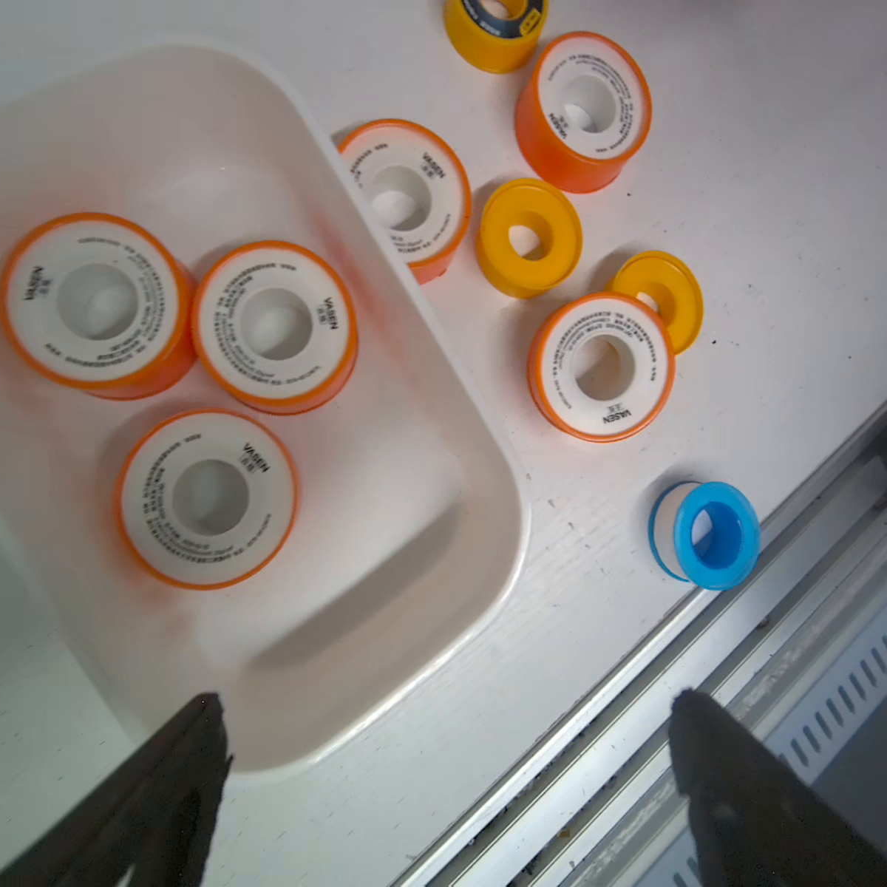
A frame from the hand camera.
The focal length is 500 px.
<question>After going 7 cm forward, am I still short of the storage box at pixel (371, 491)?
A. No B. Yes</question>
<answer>B. Yes</answer>
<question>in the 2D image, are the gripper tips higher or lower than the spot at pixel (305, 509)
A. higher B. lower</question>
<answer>B. lower</answer>
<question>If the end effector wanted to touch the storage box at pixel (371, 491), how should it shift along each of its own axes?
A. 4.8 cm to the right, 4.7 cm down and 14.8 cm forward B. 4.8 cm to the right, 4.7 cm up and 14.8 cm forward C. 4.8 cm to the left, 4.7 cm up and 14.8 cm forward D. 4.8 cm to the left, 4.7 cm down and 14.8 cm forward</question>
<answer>D. 4.8 cm to the left, 4.7 cm down and 14.8 cm forward</answer>
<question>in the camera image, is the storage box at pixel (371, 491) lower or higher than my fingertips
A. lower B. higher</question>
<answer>B. higher</answer>
